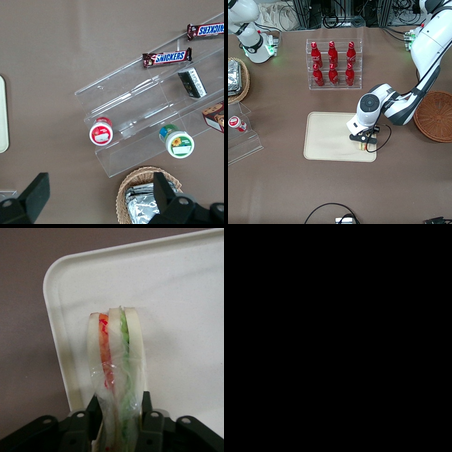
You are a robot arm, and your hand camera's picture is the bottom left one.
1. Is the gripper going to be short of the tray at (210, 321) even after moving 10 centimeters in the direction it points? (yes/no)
no
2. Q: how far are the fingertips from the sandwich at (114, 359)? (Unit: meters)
roughly 0.047 meters
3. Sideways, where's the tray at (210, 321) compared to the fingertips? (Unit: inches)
right: 3.6 inches
